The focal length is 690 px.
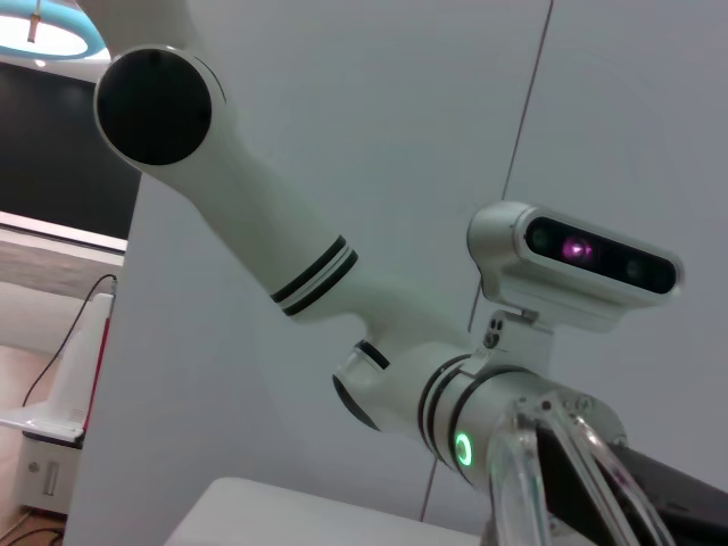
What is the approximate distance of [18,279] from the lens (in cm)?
543.7

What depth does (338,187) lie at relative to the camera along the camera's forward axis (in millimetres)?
740

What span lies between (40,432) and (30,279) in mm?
3762

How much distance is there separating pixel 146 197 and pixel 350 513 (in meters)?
0.404

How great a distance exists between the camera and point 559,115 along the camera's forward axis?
0.716 m

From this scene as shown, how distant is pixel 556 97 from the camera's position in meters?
0.714

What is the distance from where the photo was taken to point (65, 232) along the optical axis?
18.020 ft

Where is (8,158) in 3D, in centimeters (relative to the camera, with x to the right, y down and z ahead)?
(-287.3, -92.7, 550.1)

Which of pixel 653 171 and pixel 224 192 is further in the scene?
pixel 653 171

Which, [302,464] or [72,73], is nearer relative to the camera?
[302,464]

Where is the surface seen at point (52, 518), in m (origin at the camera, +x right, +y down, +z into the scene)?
(-1.008, 0.766, 2.196)

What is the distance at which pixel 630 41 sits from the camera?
2.312 ft

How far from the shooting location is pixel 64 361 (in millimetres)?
2200

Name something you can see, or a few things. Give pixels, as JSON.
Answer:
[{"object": "glasses", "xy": [516, 482]}]

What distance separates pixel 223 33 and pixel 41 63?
214.80 inches

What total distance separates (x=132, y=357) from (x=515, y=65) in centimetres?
52.1

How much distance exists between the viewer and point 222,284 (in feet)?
2.491

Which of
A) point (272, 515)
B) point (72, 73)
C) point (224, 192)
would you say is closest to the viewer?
point (224, 192)
